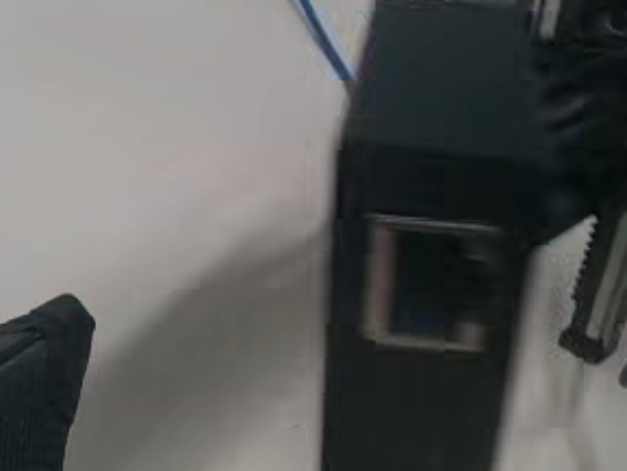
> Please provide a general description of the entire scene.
A dark, box-like object with a rectangular framed area on its face stands out against a pale surface, and it appears blurred. Dark mechanical parts are visible at the right side and another dark, partly ribbed part is at the lower left. A blue cable enters at the top, and a soft shadow falls across the pale surface.
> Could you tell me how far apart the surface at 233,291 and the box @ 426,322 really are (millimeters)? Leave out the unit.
169
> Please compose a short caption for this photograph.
A blurred black object with a framed rectangular panel is seen against a pale surface.
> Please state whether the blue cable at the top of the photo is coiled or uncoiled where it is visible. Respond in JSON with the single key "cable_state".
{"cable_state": "uncoiled"}
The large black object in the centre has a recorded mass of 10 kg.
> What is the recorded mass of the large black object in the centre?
Its recorded mass is 10 kg.
